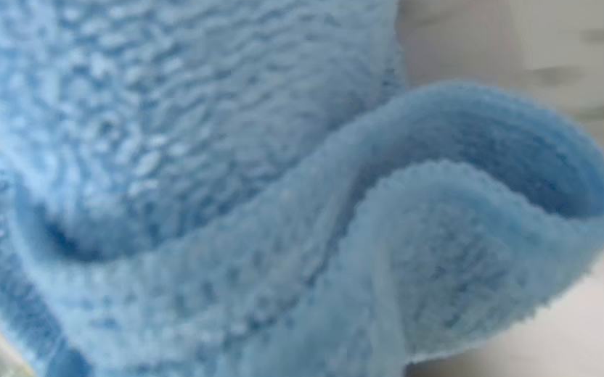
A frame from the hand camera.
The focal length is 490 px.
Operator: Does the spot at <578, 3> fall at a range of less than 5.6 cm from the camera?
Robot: No
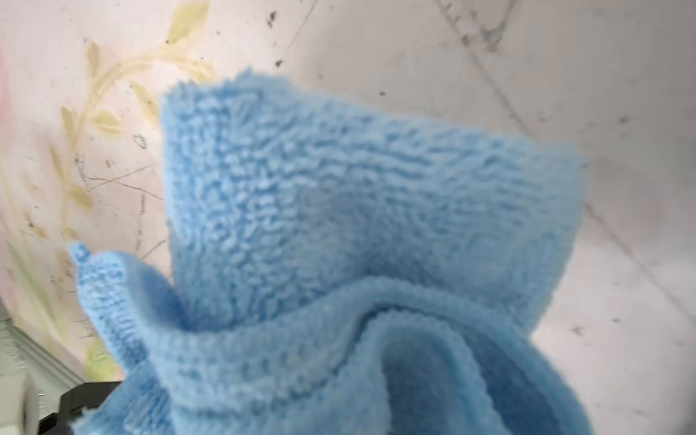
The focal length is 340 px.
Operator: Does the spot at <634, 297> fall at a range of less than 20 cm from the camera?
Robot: Yes
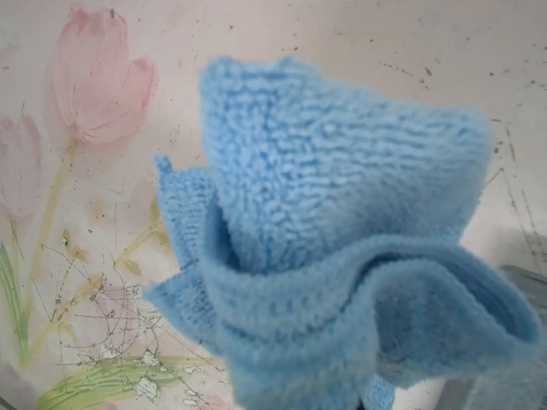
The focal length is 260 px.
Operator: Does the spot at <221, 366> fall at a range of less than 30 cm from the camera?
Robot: Yes
